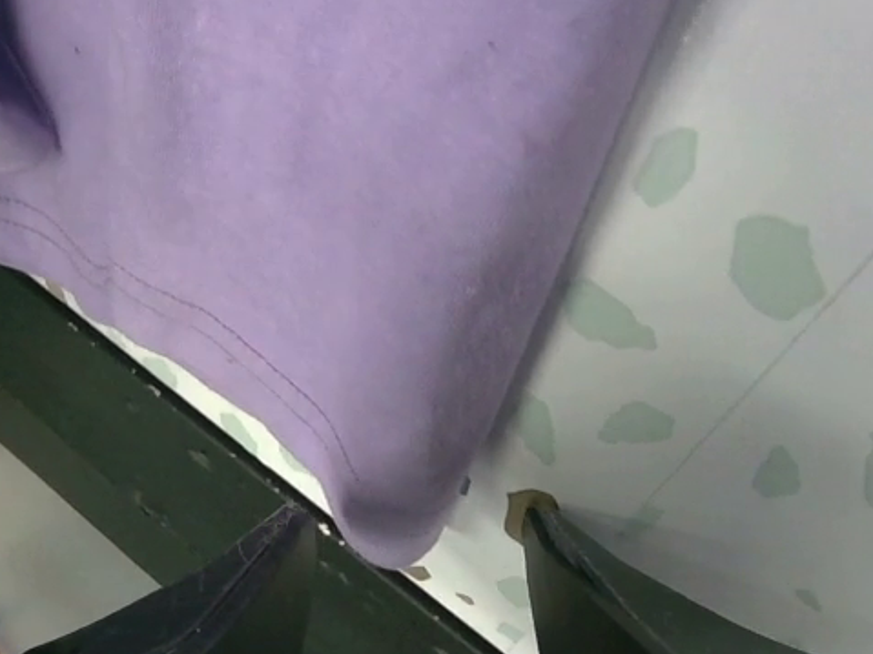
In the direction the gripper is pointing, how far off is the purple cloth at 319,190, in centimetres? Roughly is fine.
roughly 3 cm
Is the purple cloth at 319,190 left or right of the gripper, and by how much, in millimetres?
left 18 mm
